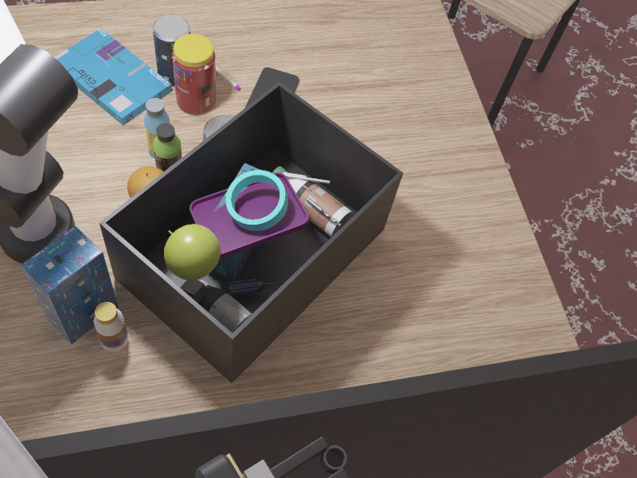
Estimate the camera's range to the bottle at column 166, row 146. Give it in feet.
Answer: Around 4.1 ft.
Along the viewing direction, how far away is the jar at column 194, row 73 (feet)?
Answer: Around 4.3 ft.
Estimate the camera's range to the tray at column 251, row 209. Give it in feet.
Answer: Around 3.9 ft.
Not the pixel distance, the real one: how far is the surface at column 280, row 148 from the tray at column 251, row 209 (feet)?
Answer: Around 0.7 ft.
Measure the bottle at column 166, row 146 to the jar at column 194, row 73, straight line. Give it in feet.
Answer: Around 0.5 ft.
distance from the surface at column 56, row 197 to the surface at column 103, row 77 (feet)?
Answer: Around 0.9 ft.
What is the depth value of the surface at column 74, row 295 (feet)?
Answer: Around 3.4 ft.
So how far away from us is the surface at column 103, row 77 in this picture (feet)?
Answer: Around 4.6 ft.
